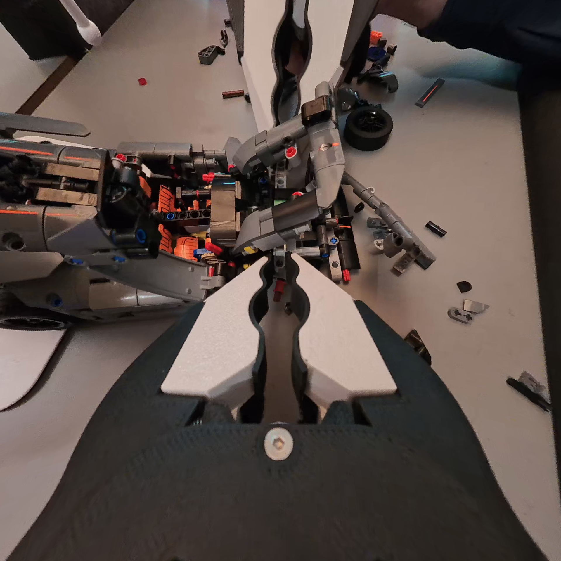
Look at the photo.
Which one is closer up, the white table at column 170, row 91 or point column 219, row 21? The white table at column 170, row 91 sits closer.
depth of point column 237, row 310 It's roughly 9.0 cm from the lens.
The black wheel at column 368, row 127 or point column 328, row 62: which one is nearer the camera? Point column 328, row 62 is nearer the lens.
please estimate depth for point column 422, row 149 22.3 cm from the camera.
